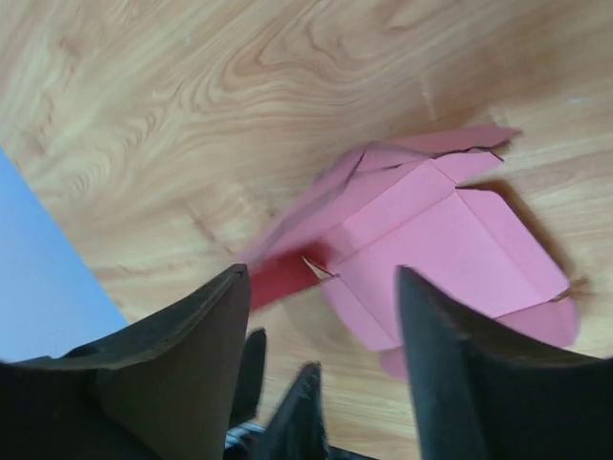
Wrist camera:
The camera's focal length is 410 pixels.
Input: Is the distance from the camera to point (395, 441) greater than the distance to point (298, 194)? (yes/no)
Output: yes
Input: Is the distance from the camera to point (551, 44) greater than the distance to point (351, 378)? (yes/no)
Output: no
Input: Is the distance from the camera to point (142, 404) greater than the distance to point (350, 185)? (yes/no)
Output: no
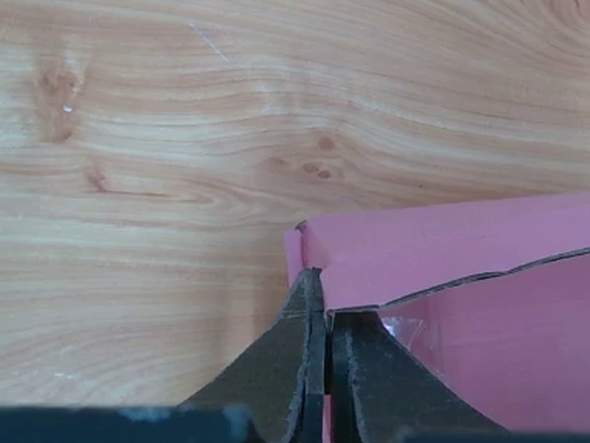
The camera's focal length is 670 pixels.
Input: Is the distance from the camera to point (308, 96) greater than the distance to point (275, 342)? (yes/no)
Output: yes
Input: Is the distance from the camera to point (566, 394) greater than the distance to point (438, 114)? (yes/no)
Output: no
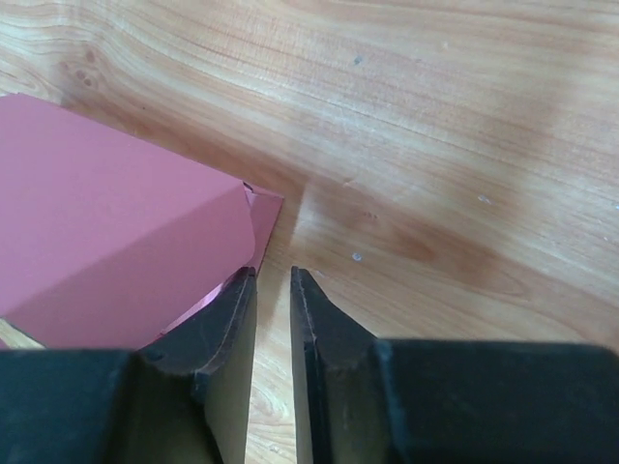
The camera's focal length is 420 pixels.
Input: Is the distance from the camera to point (127, 137) greater than the distance to point (522, 178)? (yes/no)
Output: yes
Input: Is the distance from the camera to point (168, 240) greater than the distance to point (246, 67)? (yes/no)
Output: no
